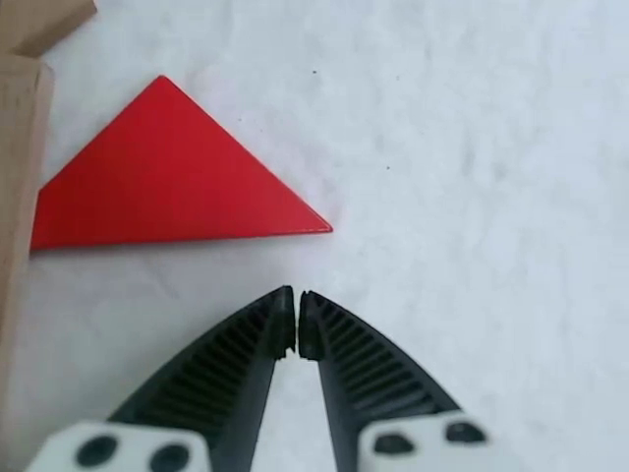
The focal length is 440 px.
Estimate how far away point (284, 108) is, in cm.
14.3
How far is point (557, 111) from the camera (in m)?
0.158
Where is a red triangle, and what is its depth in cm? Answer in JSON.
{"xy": [166, 177], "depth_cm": 12.8}
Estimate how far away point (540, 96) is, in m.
0.158
